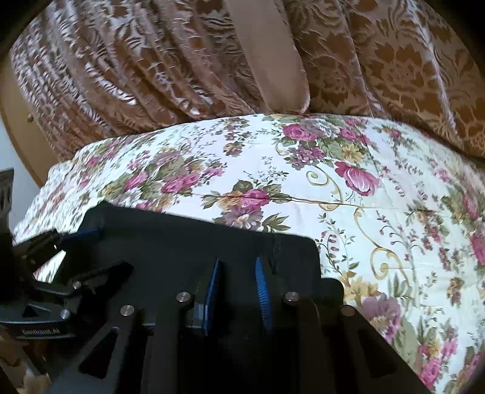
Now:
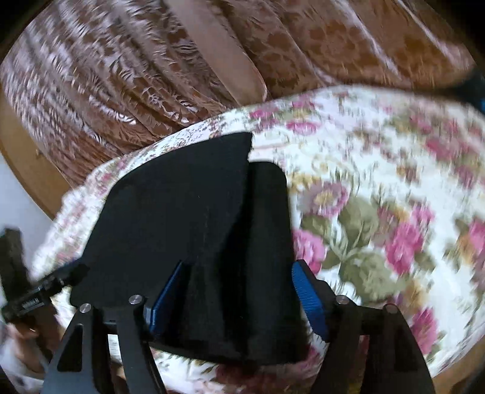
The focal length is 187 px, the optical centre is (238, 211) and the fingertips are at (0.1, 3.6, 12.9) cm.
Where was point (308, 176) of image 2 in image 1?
[364, 285]
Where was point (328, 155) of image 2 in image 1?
[389, 243]
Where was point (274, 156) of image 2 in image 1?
[323, 230]
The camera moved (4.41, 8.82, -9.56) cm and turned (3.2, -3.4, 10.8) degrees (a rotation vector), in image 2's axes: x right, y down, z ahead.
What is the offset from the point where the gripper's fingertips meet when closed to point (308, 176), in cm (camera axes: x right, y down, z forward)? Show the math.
Match in image 1: (364, 285)
Lens distortion: too large to triangulate
Estimated depth ≈ 21.6 cm
Right of the camera ≈ 8.5 cm
Down from the camera ≈ -4.3 cm
From the fingertips = (right, down, depth) − fingertips = (8.5, -4.3, 21.6) − (0.1, 3.6, 12.9) = (8.4, -7.9, 8.7) cm
Would closing now pinch that exact spot? no
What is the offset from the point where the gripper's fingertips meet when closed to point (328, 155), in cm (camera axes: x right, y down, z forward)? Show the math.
Match in image 1: (389, 243)
Lens distortion: too large to triangulate
Estimated depth ≈ 22.9 cm
Right of the camera ≈ 12.4 cm
Down from the camera ≈ -7.8 cm
From the fingertips = (right, down, depth) − fingertips = (12.4, -7.8, 22.9) − (0.1, 3.6, 12.9) = (12.3, -11.4, 10.0) cm
Would closing now pinch that exact spot? no
